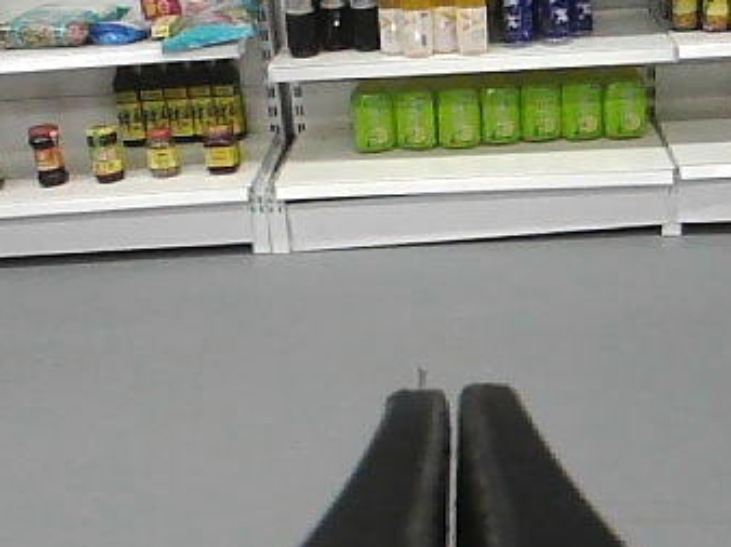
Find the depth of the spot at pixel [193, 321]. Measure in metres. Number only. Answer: 2.21
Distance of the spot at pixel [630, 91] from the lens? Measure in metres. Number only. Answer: 2.39
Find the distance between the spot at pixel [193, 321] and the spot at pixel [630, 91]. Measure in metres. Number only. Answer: 1.09
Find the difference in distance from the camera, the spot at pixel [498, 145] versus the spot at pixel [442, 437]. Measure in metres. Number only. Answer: 2.39
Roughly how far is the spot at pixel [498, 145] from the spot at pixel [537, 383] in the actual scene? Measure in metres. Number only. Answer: 0.79
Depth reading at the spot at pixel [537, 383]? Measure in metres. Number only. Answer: 1.88
